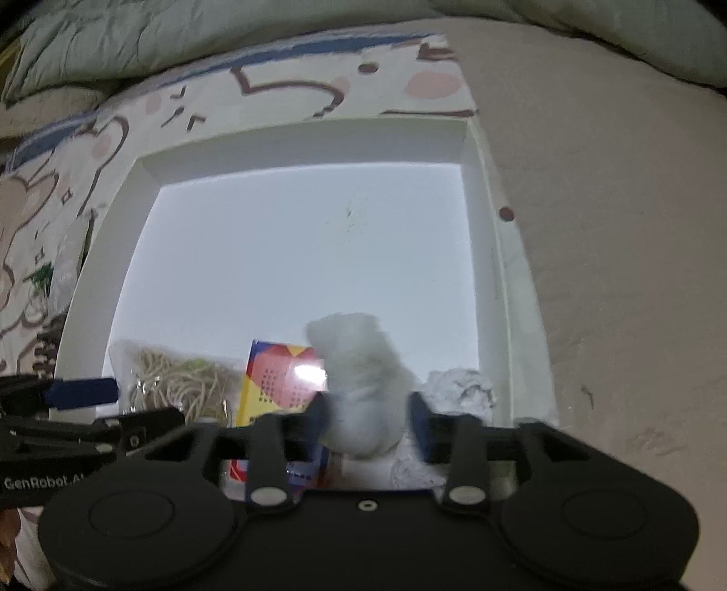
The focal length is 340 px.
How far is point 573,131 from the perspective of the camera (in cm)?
30.3

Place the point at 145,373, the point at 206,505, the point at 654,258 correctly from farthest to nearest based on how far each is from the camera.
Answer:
the point at 654,258
the point at 145,373
the point at 206,505

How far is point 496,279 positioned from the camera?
187 millimetres

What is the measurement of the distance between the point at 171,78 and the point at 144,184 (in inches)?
14.62

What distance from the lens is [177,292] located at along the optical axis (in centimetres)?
25.0

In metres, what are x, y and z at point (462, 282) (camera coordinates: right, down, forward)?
(0.065, -0.024, 0.232)

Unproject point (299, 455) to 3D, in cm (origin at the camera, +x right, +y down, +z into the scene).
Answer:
(-2.1, 4.2, 9.4)

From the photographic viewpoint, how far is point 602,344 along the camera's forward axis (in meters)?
0.220

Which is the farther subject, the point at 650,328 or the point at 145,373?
the point at 650,328

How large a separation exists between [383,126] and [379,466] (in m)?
0.248

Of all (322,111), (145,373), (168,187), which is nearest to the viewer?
(145,373)

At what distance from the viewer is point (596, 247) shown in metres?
0.250

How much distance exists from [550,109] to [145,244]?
481 millimetres

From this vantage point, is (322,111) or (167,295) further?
(322,111)

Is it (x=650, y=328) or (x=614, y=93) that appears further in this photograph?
(x=614, y=93)

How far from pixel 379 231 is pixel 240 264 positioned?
11.2 cm

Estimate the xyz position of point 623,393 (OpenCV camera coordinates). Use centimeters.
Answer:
(19.5, 6.0, 20.4)

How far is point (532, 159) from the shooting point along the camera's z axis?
28.9 centimetres

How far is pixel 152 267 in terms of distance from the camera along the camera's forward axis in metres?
0.263

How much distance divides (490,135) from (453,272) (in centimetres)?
18.5

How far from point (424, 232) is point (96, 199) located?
1.339 feet

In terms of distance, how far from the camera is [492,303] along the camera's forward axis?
192 mm

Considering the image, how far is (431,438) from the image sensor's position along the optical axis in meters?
0.095
